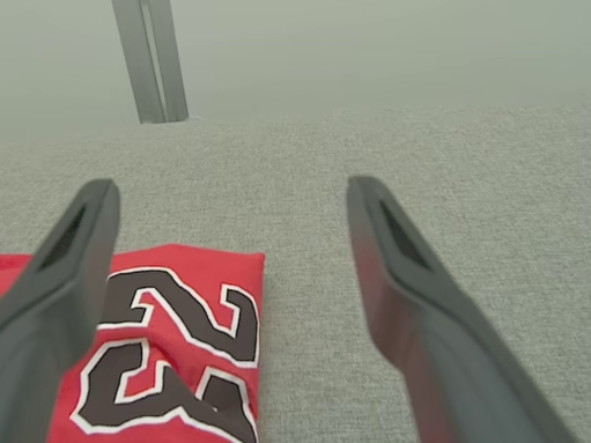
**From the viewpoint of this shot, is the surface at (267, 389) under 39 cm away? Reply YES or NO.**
YES

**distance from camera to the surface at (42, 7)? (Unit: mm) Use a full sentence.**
The surface at (42, 7) is at a depth of 728 mm.

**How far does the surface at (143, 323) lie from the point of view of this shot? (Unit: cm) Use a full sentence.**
Relative to the camera, the surface at (143, 323) sits at a depth of 23.6 cm.

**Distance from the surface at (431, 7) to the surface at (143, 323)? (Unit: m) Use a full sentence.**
The surface at (431, 7) lies at a distance from the surface at (143, 323) of about 0.660 m.

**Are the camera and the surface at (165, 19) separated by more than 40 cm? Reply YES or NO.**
YES

